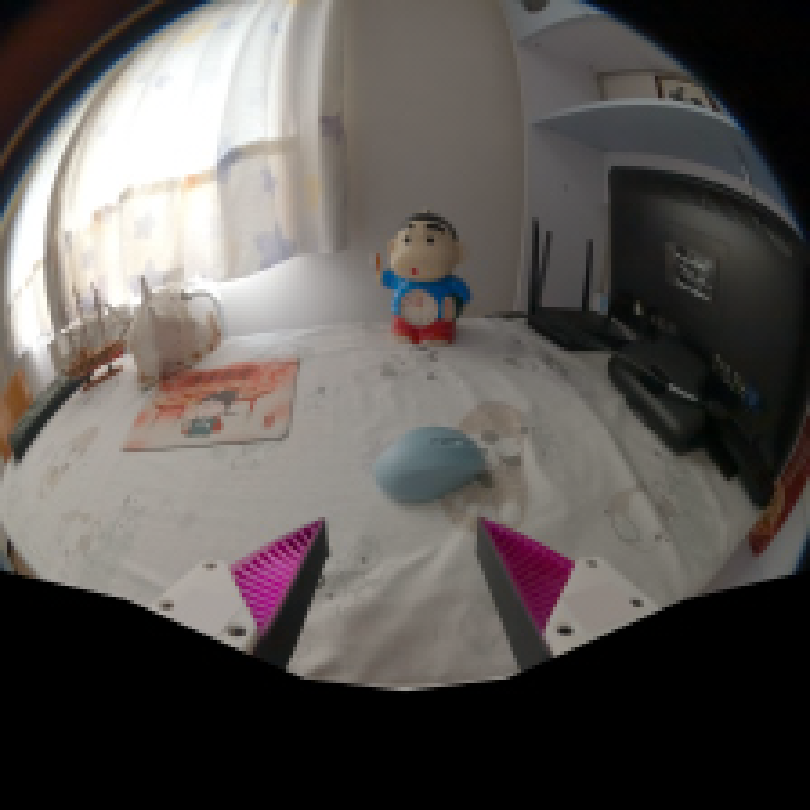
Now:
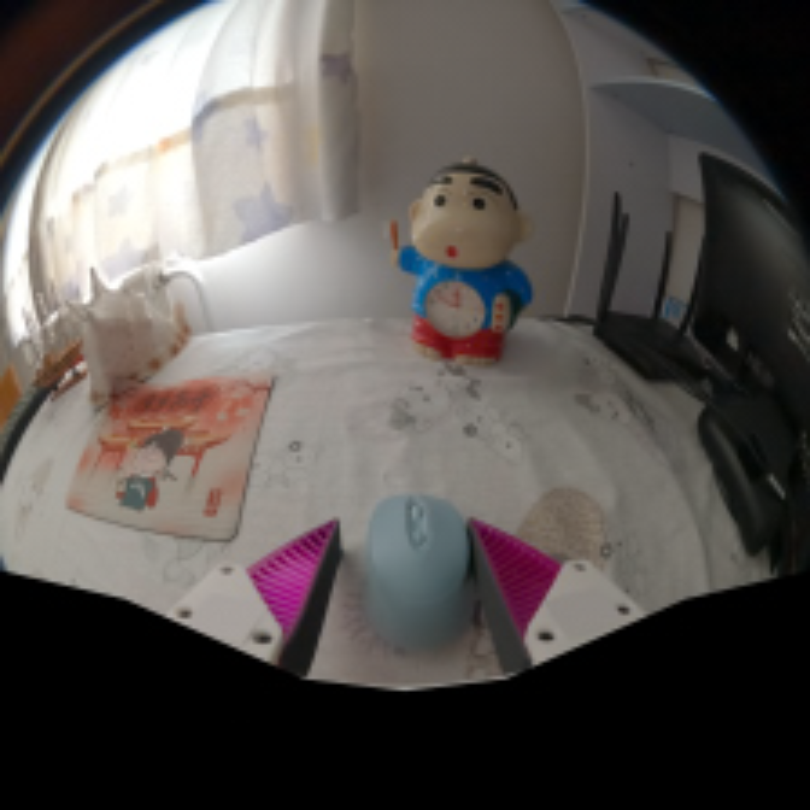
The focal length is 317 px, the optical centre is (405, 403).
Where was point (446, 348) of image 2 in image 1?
[415, 335]
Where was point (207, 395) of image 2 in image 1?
[250, 370]
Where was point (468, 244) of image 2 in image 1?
[425, 265]
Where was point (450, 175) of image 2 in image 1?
[413, 222]
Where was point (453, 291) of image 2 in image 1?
[418, 296]
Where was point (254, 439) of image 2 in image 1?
[293, 388]
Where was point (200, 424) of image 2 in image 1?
[249, 385]
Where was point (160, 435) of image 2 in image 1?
[216, 394]
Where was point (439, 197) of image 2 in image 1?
[406, 237]
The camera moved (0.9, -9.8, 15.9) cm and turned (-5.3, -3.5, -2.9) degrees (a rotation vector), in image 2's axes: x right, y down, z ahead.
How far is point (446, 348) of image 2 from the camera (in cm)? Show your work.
Match in image 1: (415, 335)
Lens distortion: small
Corrected for the turn = (415, 335) rotated by (5.3, 3.5, 2.9) degrees = (439, 304)
Parallax in y = 304 - 348 = -44 px
Pixels from centre = 304 - 403 = -99 px
Depth = (focal length · move down - pixels from centre · move ahead) / parallax = (317 · (-9.8) - (-99) · 15.9) / (-44) = (-3106.6 - (-1574.1)) / (-44) = -1532.5 / (-44) = 34.8 cm
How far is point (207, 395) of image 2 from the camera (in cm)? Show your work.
Match in image 1: (250, 370)
Lens distortion: too large to triangulate
Depth by eye ≈ 30.5 cm
